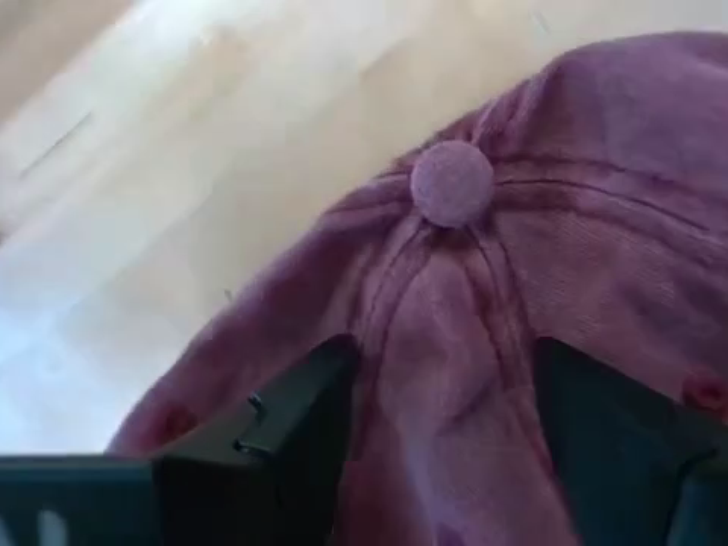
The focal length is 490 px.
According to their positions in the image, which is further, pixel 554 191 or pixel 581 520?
pixel 554 191

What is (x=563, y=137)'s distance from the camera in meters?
0.104

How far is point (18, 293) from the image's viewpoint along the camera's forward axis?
15.0 cm

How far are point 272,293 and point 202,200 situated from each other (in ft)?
0.139

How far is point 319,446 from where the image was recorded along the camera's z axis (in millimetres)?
75

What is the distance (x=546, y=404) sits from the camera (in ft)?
0.307

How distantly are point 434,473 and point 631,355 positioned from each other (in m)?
0.049

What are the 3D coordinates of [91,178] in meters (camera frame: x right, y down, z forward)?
(-0.073, -0.026, 0.140)

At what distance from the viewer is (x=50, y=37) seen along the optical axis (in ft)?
0.439

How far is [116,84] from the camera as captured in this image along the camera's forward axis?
0.440ft

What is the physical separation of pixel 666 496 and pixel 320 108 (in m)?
0.111

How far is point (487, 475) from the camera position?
0.101m

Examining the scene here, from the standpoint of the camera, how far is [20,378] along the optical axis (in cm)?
15.6

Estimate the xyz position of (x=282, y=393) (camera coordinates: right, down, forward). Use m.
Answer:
(-0.012, 0.018, 0.076)

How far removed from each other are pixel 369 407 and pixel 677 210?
78 mm

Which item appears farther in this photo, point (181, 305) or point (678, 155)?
point (181, 305)

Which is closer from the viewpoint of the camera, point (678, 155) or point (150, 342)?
point (678, 155)

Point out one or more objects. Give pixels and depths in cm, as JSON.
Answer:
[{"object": "top button", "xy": [451, 182], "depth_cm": 10.2}]
